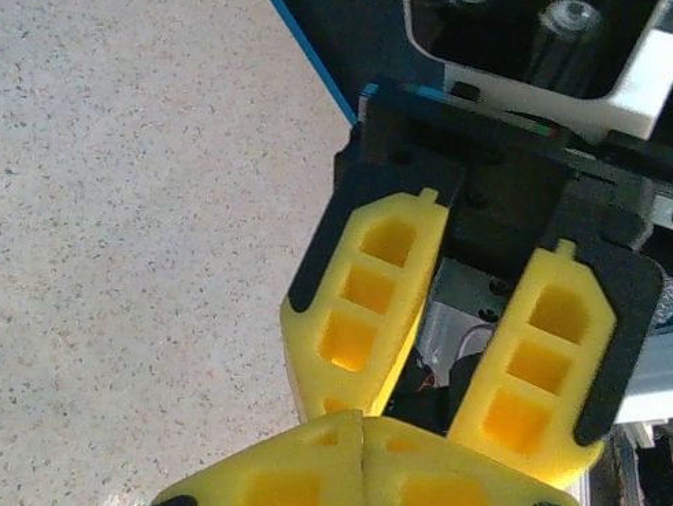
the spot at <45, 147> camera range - 0.336m
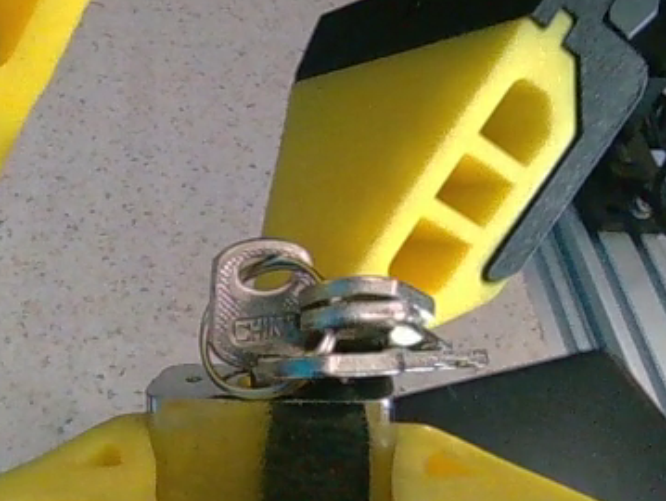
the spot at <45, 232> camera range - 0.360m
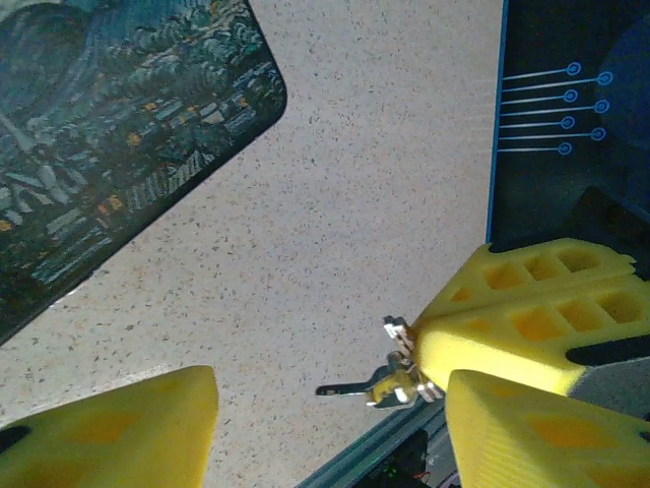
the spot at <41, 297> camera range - 0.123m
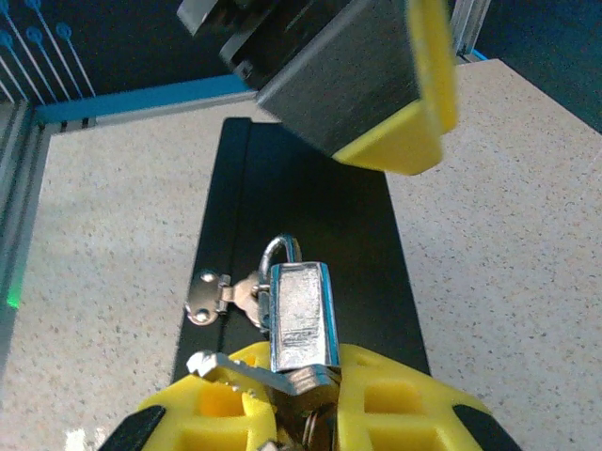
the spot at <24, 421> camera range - 0.272m
